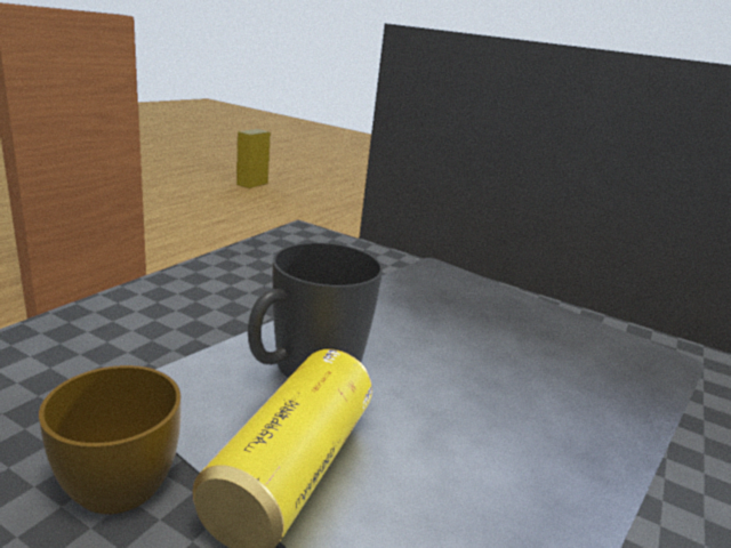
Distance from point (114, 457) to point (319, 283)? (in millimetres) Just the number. 229
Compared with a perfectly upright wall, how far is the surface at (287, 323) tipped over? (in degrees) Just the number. 5
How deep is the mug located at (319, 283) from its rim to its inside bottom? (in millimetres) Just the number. 84
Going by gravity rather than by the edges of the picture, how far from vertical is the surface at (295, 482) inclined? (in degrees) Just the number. 30
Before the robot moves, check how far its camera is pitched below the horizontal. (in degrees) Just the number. 24
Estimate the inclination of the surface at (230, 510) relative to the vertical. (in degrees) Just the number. 0
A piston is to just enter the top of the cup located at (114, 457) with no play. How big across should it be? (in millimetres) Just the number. 65
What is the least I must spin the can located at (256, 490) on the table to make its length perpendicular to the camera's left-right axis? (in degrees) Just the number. 18
